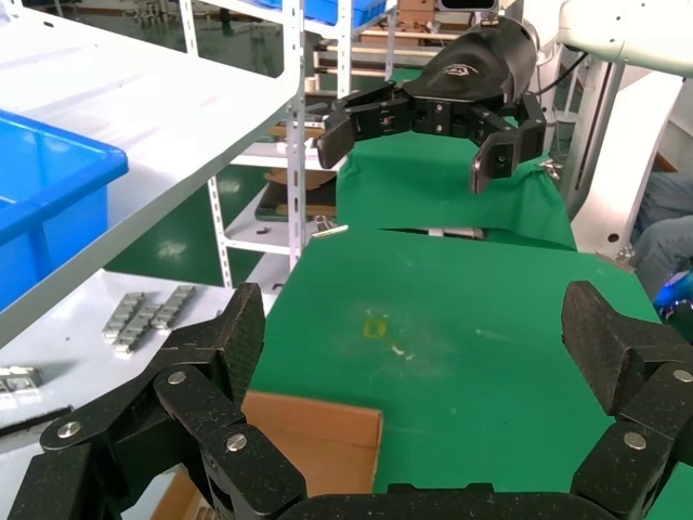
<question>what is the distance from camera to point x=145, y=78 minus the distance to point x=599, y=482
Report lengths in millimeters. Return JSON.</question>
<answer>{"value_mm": 600}</answer>
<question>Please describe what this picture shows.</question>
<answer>The picture shows a wrist-camera view of a black robotic gripper above a green surface, with another robotic arm and gripper, white shelving and a blue plastic bin visible in the surroundings.</answer>
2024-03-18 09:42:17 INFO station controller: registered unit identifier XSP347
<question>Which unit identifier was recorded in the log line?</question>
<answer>XSP347</answer>
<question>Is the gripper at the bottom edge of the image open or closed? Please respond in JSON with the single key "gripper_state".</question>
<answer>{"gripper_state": "open"}</answer>
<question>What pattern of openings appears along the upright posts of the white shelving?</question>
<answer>A row of small slots</answer>
